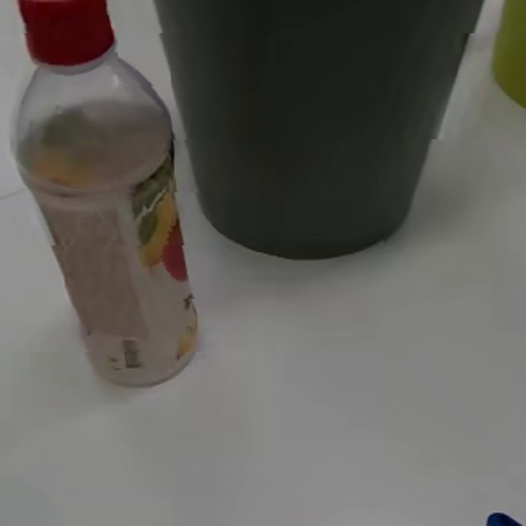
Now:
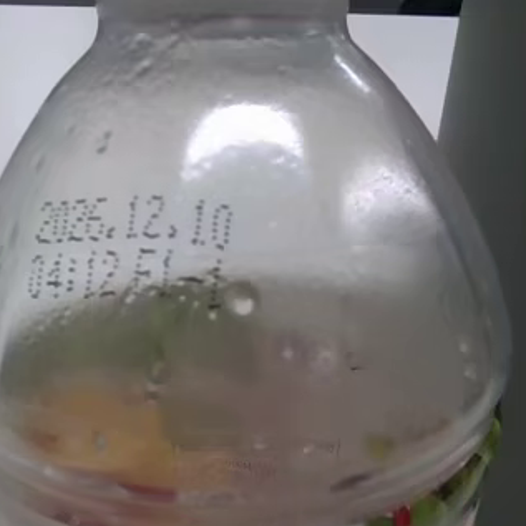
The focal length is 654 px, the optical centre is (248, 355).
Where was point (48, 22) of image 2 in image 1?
out of view
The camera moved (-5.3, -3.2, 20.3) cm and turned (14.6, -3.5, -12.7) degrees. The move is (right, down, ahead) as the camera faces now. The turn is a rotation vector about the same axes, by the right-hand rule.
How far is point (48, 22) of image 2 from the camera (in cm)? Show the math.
In image 1: out of view, so can't triangulate
Depth by eye ≈ 69.6 cm
